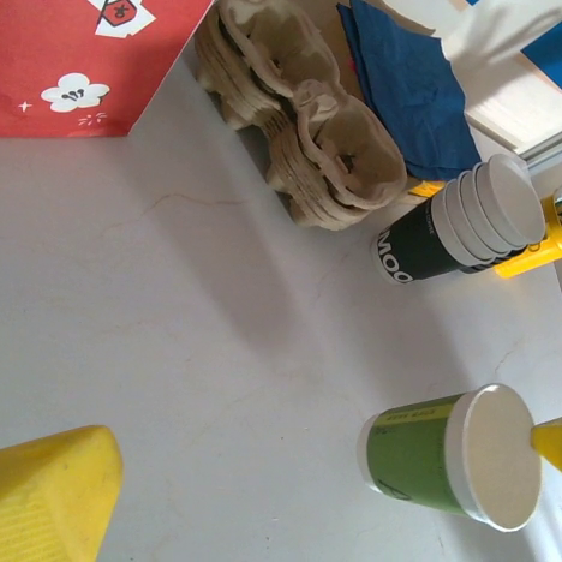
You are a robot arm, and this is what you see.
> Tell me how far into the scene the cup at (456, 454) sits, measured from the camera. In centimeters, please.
approximately 28.1 centimeters
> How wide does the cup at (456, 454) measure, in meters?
approximately 0.072 meters
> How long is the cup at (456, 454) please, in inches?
approximately 4.6 inches
